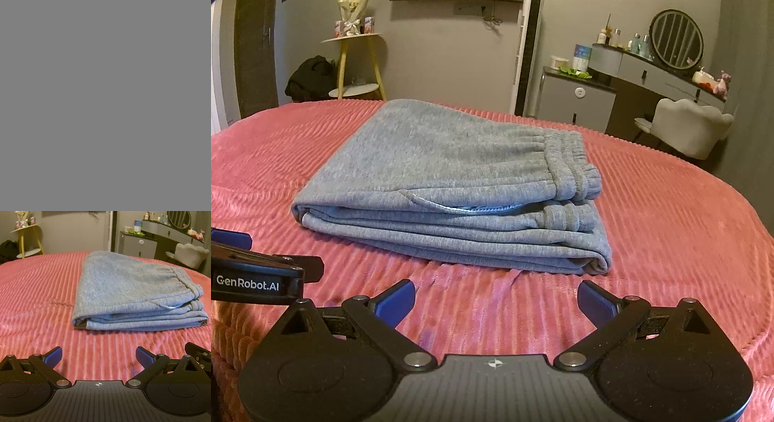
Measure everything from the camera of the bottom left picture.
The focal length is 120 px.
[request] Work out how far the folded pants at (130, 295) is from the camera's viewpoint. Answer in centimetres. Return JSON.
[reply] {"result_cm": 24.9}
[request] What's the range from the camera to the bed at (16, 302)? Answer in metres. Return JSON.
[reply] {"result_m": 0.275}
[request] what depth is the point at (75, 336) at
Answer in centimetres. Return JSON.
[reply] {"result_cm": 22.1}
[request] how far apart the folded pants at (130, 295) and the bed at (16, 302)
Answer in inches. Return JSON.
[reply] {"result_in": 12.0}
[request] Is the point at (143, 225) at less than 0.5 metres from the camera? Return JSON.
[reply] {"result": false}
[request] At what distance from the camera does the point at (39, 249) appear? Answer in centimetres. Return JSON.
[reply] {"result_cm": 140.7}
